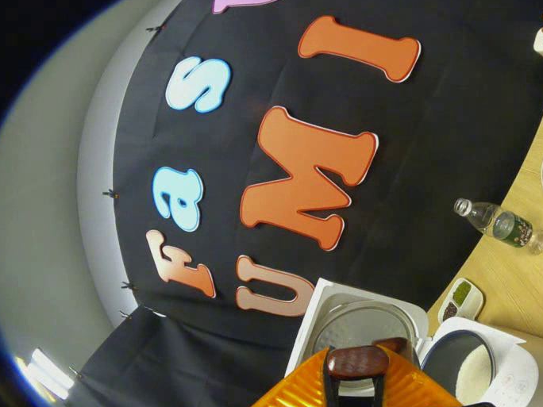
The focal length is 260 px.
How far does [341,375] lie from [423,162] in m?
0.626

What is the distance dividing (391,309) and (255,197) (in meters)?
0.508

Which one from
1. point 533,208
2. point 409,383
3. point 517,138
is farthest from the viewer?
point 517,138

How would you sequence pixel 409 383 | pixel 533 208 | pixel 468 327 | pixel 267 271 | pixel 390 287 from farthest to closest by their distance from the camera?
pixel 267 271, pixel 390 287, pixel 533 208, pixel 468 327, pixel 409 383

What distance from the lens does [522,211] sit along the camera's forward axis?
38.8 cm

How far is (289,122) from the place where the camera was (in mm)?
643

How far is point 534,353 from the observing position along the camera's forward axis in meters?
0.095

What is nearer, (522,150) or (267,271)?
(522,150)

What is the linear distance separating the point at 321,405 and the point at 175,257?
1020 mm

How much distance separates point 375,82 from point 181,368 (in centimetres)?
138.0

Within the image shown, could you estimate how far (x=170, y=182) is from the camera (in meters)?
0.854

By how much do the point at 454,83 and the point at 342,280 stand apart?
0.748 meters

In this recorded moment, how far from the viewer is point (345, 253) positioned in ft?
2.346

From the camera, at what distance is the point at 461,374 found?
26.2 centimetres

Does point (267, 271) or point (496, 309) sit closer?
point (496, 309)

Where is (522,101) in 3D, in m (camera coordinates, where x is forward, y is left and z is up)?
(0.380, -0.624, 0.369)

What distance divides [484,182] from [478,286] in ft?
1.082

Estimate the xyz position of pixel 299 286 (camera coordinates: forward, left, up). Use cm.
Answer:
(83.2, -8.8, -32.4)

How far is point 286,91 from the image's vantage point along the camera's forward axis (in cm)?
62.1

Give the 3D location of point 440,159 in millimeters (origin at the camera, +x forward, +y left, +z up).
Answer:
(538, -416, 146)

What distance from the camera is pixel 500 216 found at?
0.307m

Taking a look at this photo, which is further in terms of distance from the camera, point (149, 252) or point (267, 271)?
point (149, 252)

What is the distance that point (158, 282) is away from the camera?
1.099m
